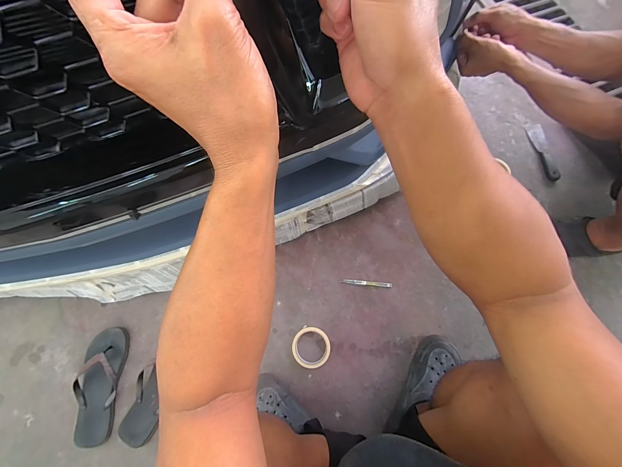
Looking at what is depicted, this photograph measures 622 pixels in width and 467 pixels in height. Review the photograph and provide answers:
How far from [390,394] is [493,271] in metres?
0.564

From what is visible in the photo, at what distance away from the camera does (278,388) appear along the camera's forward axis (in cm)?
62.5

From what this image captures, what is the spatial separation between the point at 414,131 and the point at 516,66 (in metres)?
0.570

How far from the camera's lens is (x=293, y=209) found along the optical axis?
57.7cm

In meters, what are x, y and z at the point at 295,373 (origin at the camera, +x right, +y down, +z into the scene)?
(-0.040, 0.356, 0.674)

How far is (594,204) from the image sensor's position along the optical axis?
2.658 feet

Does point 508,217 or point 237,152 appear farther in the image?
point 508,217

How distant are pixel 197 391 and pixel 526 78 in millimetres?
775

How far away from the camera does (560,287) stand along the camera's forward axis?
21.9 centimetres

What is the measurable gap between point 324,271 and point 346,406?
0.337m

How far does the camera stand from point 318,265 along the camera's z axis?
0.746m

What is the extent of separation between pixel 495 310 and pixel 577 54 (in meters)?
0.697

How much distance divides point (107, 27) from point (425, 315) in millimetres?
769

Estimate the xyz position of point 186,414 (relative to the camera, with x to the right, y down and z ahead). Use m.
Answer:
(-0.093, 0.136, 0.198)

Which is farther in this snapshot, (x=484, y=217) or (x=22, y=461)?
(x=22, y=461)

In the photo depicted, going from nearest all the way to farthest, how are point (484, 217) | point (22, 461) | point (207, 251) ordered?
point (207, 251)
point (484, 217)
point (22, 461)

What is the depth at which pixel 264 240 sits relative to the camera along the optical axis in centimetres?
20.1

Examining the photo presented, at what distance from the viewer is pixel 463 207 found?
8.14 inches

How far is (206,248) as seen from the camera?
184 millimetres

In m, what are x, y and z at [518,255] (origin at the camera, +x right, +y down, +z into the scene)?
(0.169, 0.018, 0.215)

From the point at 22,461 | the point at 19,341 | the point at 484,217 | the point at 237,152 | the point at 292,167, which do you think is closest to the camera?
the point at 237,152

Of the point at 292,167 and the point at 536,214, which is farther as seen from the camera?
the point at 292,167

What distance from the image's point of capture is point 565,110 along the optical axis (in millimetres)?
547
